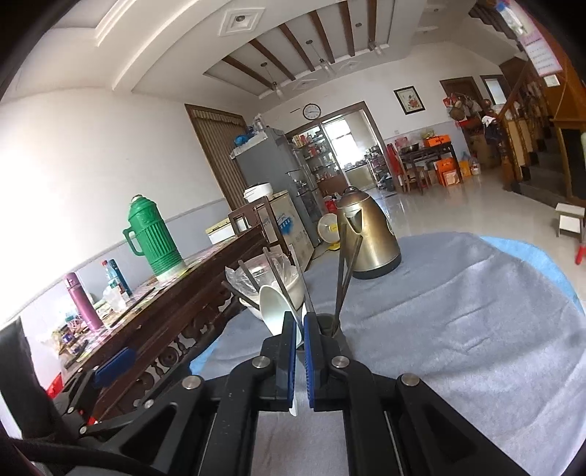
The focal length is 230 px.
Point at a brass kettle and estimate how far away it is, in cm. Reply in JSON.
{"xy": [361, 215], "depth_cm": 50.9}
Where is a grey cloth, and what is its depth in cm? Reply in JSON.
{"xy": [464, 316], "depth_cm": 28.5}
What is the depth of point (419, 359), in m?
0.270
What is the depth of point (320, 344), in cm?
9.1
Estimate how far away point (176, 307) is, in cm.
53.1
